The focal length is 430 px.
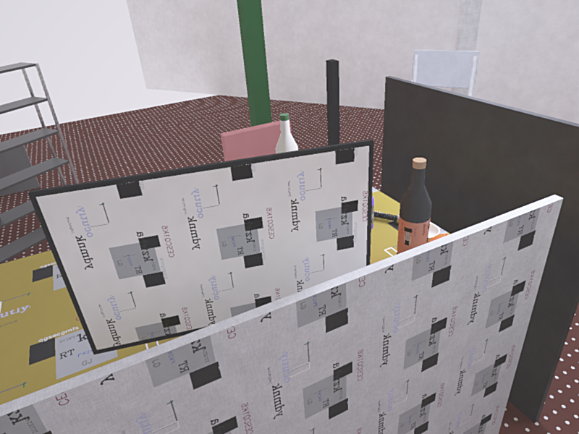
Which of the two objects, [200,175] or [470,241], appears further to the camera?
[470,241]

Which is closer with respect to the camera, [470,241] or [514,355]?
[470,241]

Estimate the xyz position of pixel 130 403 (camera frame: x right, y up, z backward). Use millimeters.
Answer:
(-236, -277, -646)

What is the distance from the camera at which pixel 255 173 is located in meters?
0.742

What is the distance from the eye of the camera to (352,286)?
75.9 centimetres

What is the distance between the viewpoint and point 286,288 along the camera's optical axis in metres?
0.876

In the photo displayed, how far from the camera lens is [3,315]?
43.26 inches

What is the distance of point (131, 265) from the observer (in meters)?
0.769

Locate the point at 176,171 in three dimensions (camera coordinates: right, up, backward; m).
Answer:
(-0.184, 0.075, -0.707)

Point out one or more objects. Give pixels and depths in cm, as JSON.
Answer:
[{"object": "bottle", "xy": [415, 211], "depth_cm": 105.1}, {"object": "monitor", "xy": [206, 239], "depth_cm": 78.0}]

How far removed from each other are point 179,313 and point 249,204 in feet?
0.869

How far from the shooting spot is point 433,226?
1.278 metres

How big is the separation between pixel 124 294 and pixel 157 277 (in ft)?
0.222

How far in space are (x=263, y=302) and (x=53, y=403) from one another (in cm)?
40.4

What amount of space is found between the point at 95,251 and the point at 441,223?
124.5cm

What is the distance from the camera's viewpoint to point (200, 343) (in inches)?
25.90

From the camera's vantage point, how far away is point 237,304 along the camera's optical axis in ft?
2.841

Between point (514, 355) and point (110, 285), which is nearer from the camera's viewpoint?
point (110, 285)
